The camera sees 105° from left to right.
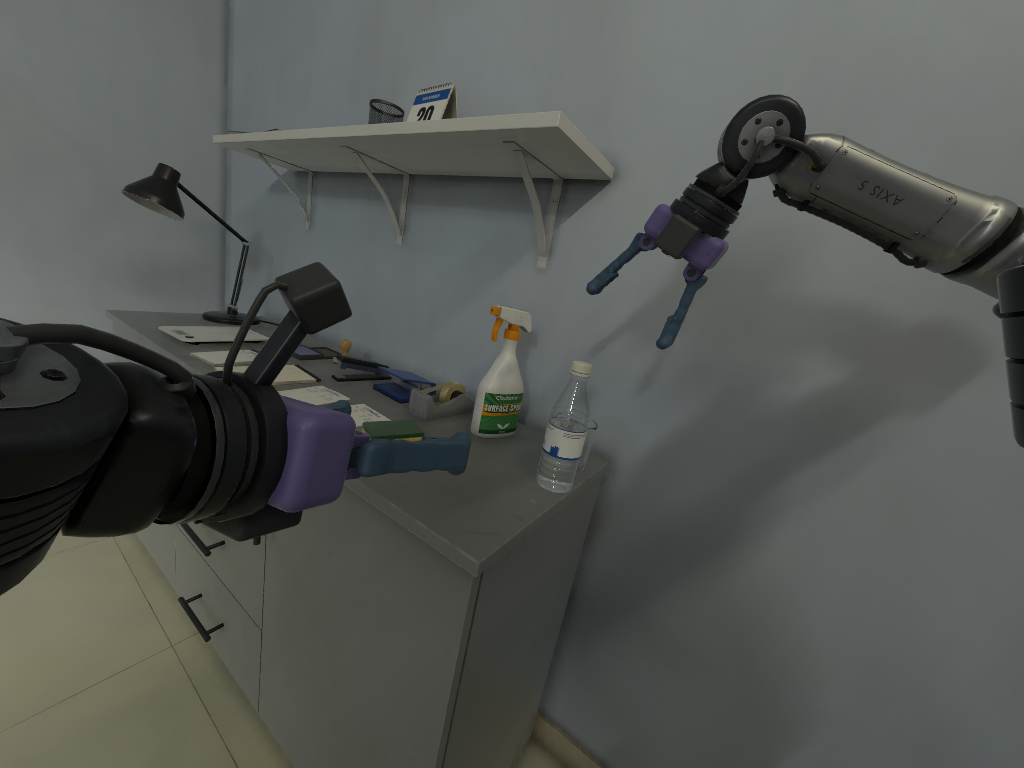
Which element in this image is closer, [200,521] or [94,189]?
[200,521]

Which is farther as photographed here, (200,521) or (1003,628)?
(1003,628)

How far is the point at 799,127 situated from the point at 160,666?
1.649 metres

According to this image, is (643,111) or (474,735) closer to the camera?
(474,735)

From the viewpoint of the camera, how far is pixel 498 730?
2.485 ft

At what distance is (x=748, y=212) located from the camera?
66.0 centimetres

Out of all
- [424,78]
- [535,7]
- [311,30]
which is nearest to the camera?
[535,7]

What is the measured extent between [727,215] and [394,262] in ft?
3.123

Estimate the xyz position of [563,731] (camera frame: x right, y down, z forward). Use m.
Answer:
(0.129, 0.872, 0.980)

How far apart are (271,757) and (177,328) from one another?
1091 millimetres

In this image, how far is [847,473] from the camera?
0.622m

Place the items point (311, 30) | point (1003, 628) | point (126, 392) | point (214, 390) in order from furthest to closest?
point (311, 30) → point (1003, 628) → point (214, 390) → point (126, 392)

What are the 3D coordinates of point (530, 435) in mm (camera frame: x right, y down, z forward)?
(41, 115, 873)

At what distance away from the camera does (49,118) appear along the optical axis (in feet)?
4.099

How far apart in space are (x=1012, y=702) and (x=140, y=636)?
1816mm

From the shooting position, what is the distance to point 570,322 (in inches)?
33.79

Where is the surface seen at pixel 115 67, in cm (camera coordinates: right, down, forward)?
(-134.8, -107.6, 132.9)

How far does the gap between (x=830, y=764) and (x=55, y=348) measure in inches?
43.73

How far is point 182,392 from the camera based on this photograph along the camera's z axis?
149 mm

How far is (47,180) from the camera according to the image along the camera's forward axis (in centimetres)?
128.2

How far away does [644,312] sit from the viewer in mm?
770

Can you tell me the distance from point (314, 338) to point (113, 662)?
3.292ft

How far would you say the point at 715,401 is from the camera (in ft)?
2.349
